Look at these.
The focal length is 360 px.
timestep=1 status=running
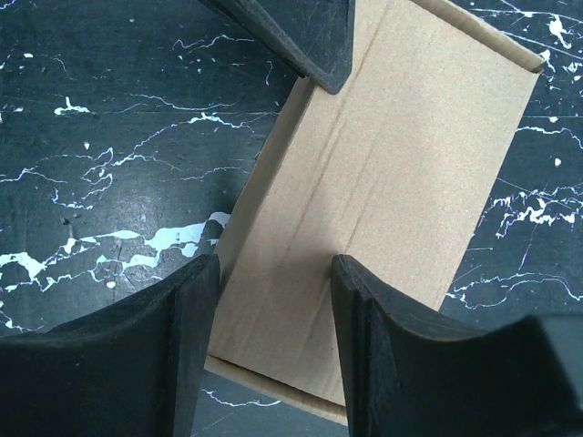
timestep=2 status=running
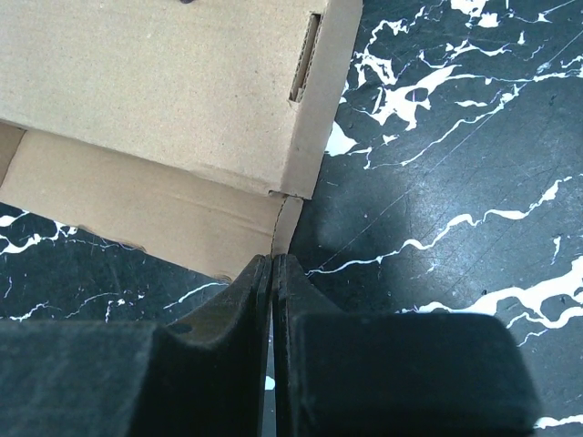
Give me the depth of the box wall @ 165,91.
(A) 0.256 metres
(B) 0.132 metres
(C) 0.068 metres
B
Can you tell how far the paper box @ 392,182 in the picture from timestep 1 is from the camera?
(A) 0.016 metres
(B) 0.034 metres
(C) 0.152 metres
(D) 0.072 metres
C
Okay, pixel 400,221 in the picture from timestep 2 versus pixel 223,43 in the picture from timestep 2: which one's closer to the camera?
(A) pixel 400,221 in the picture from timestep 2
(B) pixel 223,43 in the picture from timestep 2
B
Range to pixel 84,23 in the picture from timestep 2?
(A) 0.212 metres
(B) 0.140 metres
B
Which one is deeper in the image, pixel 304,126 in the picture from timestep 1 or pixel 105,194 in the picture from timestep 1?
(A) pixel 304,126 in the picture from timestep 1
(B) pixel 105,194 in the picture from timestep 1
B
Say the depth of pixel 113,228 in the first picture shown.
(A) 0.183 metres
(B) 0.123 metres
A
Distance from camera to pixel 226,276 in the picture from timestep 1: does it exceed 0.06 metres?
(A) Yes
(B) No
A
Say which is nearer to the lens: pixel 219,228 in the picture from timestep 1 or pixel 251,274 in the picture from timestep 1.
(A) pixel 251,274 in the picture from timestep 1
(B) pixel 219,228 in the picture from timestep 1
A
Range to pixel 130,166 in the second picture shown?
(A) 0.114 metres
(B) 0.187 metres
B
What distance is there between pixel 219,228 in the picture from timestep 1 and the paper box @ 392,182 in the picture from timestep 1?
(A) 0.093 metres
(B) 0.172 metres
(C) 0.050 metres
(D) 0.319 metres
A
